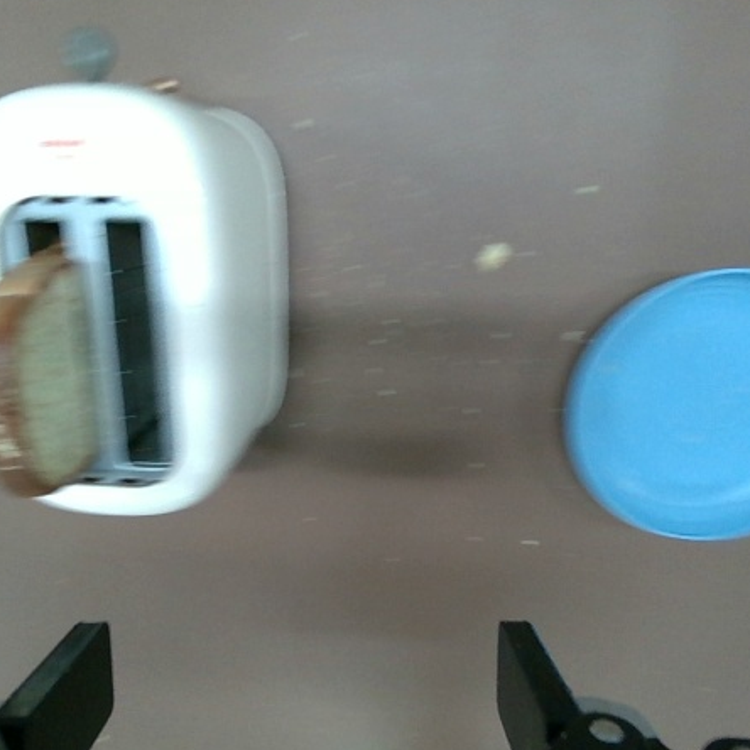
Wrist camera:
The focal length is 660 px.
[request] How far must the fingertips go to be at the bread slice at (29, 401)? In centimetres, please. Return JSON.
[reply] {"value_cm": 18.2}
